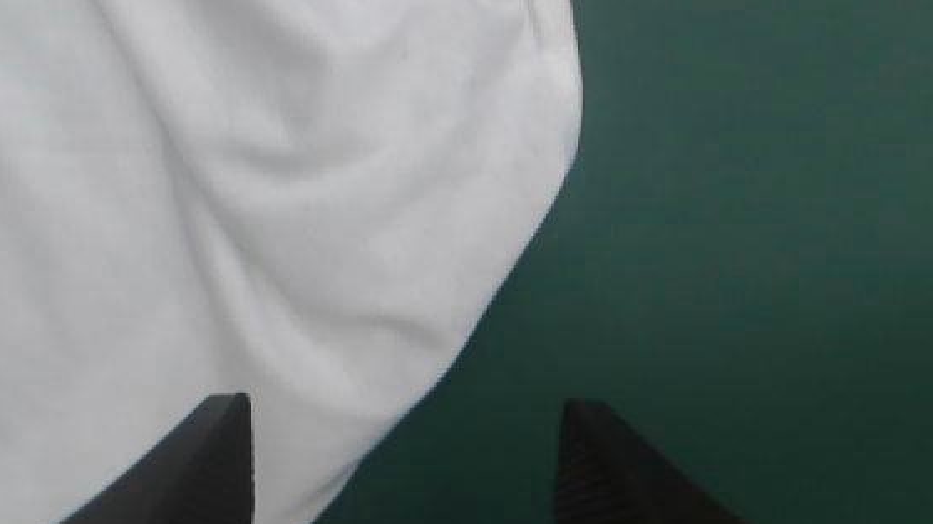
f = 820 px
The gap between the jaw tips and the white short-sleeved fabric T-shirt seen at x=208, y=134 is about 15.3 cm.
